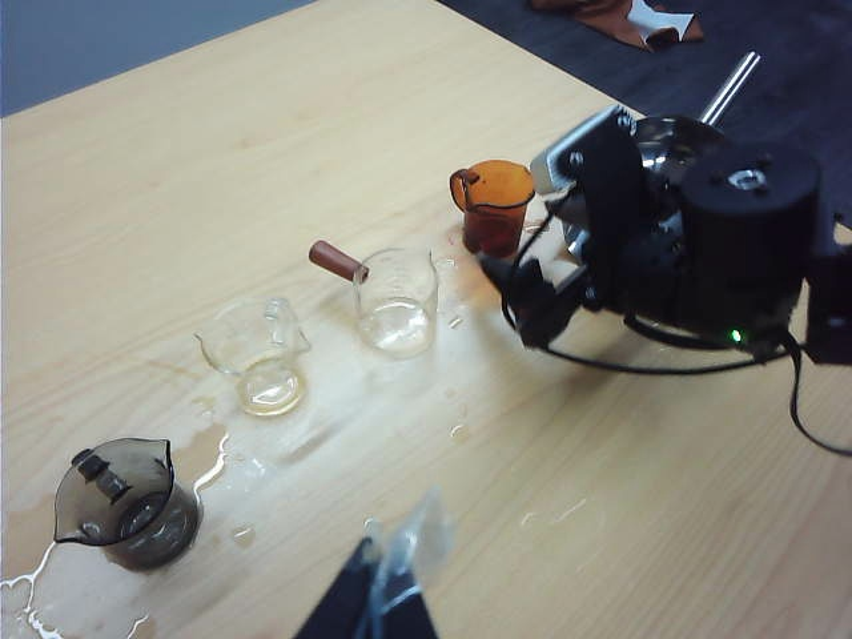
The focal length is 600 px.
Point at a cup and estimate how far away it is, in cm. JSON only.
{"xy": [493, 192], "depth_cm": 47.9}
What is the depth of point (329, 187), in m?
0.563
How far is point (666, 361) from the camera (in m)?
0.451
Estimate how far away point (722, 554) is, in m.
0.366
